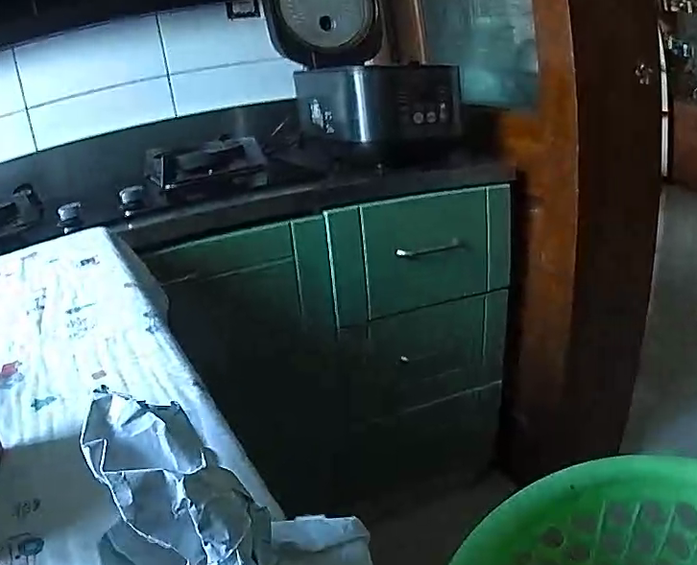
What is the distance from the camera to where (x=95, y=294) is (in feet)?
1.695

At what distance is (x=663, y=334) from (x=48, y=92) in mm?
2176

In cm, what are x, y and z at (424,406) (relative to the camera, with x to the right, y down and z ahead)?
(15.6, 24.2, 117.1)

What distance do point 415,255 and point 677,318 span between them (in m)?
1.746

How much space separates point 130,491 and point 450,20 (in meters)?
1.345

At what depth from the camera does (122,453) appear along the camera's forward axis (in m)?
0.127

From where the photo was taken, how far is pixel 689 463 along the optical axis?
10.80 inches

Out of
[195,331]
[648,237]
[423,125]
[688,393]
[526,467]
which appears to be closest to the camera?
[195,331]

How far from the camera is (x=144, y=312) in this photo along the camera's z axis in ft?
1.513

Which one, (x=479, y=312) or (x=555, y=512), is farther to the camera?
(x=479, y=312)

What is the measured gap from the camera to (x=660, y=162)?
109.1 centimetres

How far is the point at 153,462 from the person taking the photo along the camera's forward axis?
124 mm

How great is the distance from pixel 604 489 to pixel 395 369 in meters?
0.840

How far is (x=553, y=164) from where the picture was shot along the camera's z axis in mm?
1046

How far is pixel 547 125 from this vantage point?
1.032 m

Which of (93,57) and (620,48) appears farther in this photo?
(93,57)

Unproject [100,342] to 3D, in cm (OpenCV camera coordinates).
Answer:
(-18.3, 4.1, 41.0)
